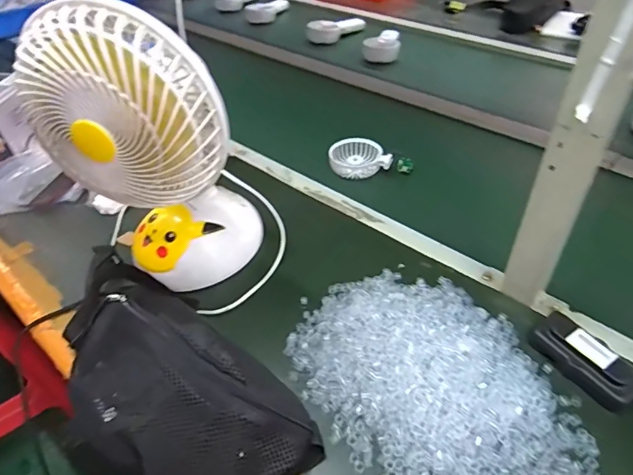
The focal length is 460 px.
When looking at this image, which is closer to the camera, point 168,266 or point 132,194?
point 132,194

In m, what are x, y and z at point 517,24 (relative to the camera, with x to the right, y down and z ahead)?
(0.537, -0.571, 1.222)

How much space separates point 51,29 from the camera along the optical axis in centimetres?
39.1

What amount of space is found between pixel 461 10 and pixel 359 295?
1175 mm

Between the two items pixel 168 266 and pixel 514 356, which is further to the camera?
pixel 168 266

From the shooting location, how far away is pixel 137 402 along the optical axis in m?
0.423

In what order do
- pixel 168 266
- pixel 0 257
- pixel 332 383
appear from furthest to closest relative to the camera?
1. pixel 0 257
2. pixel 168 266
3. pixel 332 383

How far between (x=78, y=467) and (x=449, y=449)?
108.6cm

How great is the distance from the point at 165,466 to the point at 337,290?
265 millimetres

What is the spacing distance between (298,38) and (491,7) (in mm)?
578

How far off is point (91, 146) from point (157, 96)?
84 millimetres

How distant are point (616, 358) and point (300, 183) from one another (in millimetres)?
484

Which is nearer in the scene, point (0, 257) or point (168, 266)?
point (168, 266)

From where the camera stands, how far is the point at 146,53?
0.383m

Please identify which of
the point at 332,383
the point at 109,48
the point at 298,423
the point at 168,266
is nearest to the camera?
the point at 109,48

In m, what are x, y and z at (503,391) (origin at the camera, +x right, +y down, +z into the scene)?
(0.180, 0.149, 0.446)

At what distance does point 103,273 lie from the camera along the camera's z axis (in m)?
0.580

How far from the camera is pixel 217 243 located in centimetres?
58.9

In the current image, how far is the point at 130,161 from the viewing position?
44.3 centimetres

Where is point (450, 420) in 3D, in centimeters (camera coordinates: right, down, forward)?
(12.3, 16.7, 42.4)

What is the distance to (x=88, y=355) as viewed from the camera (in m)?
0.481

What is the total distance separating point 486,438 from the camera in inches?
16.54

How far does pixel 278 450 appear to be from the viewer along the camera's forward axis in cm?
40.5
